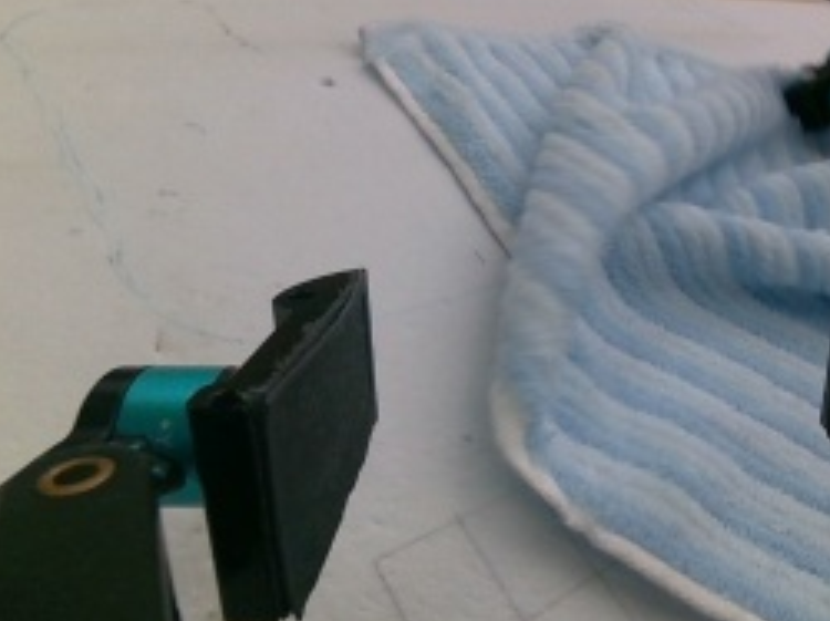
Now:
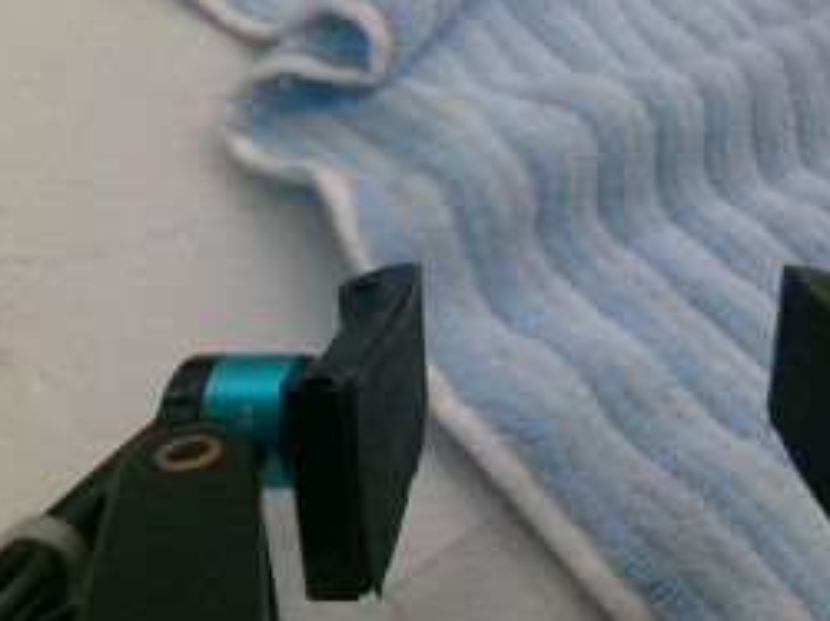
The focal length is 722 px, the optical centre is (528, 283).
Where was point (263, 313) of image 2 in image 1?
[418, 396]
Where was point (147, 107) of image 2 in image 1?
[320, 228]
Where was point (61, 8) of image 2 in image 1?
[251, 146]
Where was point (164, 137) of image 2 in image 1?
[334, 253]
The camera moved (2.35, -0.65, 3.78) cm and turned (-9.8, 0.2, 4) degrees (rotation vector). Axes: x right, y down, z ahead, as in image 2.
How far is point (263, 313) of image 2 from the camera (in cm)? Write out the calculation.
Match in image 1: (418, 396)
Lens distortion: small
With the camera's turn undone = (418, 396) rotated by (9.8, -0.2, -4) degrees = (421, 279)
Shift in x = 421 − 263 = 158 px
Pixels from centre = 421 − 528 = -107 px
Depth = (focal length × move right − pixels from centre × move ahead) ÷ shift = (722 × 2.35 − (-107) × 3.78) ÷ 158 = (1696.7 − (-404.46)) ÷ 158 = 2101.16 ÷ 158 = 13.3 cm
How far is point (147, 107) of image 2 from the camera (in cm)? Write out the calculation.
Match in image 1: (320, 228)
Lens distortion: small
With the camera's turn undone = (320, 228) rotated by (9.8, -0.2, -4) degrees = (304, 116)
Shift in x = 304 − 147 = 157 px
Pixels from centre = 304 − 528 = -224 px
Depth = (focal length × move right − pixels from centre × move ahead) ÷ shift = (722 × 2.35 − (-224) × 3.78) ÷ 157 = (1696.7 − (-846.72)) ÷ 157 = 2543.42 ÷ 157 = 16.2 cm
